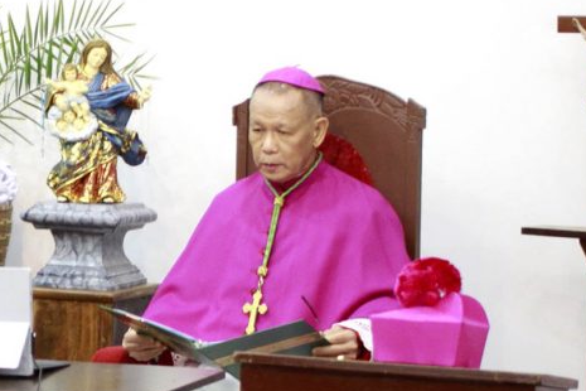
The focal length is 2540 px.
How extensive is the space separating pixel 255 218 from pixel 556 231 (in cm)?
103

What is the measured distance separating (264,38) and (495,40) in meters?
1.06

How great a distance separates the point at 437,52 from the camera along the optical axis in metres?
9.81

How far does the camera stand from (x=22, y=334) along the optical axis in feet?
21.3

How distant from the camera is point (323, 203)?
8.53m

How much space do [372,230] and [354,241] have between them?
0.27ft

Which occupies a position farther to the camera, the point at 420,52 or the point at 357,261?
the point at 420,52

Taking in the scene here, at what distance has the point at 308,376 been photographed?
243 inches

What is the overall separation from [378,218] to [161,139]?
7.42 feet

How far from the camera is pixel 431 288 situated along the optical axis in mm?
6492

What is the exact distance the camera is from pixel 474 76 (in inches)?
383

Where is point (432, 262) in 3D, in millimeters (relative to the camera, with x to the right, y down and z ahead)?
(361, 174, 6558)

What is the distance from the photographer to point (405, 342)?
21.0ft

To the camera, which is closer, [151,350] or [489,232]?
[151,350]

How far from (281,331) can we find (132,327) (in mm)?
542

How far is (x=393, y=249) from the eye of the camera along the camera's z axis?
8.44 meters

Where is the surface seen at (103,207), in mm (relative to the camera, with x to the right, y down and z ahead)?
(-706, 45, 9469)

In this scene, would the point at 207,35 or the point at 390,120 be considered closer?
the point at 390,120

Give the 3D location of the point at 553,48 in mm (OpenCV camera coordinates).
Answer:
(979, -551, 9547)

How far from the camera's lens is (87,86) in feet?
31.1

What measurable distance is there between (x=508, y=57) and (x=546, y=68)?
164mm
